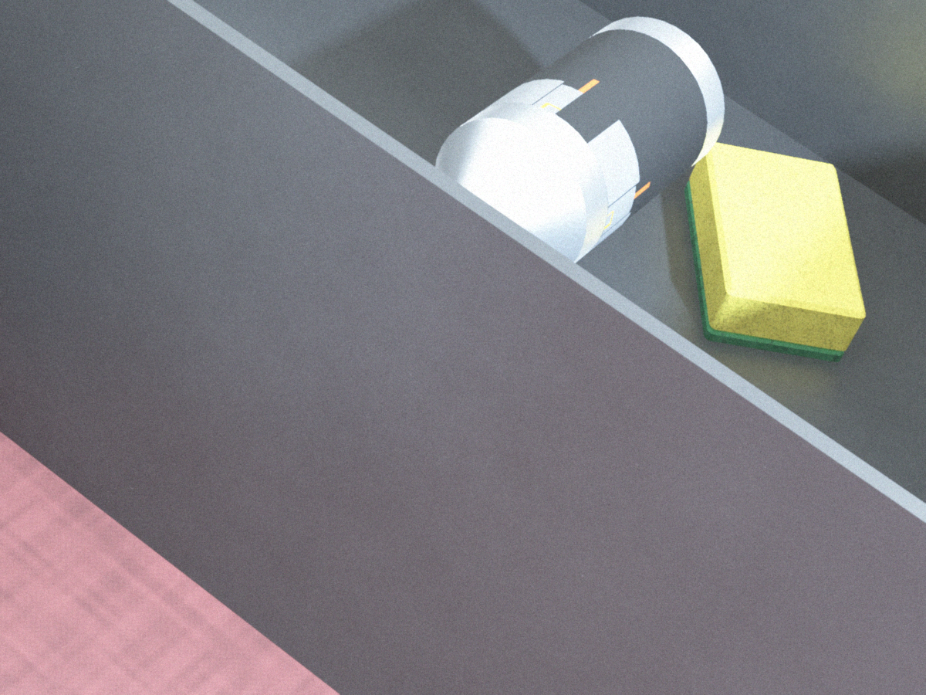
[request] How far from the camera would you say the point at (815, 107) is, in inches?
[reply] 38.6
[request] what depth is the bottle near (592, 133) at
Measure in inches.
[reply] 30.8
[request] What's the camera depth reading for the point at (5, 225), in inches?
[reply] 27.6
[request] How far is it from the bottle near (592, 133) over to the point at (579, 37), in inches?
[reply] 9.2
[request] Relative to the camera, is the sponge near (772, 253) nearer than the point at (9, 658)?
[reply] no
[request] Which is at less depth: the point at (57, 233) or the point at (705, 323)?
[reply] point at (57, 233)
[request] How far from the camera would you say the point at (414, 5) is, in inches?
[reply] 39.0
